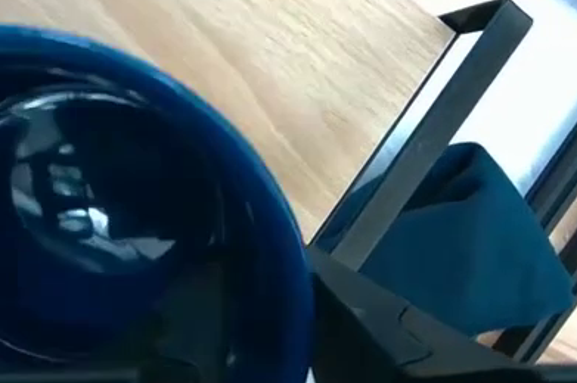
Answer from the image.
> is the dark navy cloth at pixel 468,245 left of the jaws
no
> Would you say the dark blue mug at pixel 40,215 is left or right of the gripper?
left
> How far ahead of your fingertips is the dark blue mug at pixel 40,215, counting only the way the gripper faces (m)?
approximately 0.021 metres
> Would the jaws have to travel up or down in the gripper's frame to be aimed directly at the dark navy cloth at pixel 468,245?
down
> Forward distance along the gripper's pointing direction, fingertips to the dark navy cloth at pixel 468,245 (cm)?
approximately 16.2 centimetres
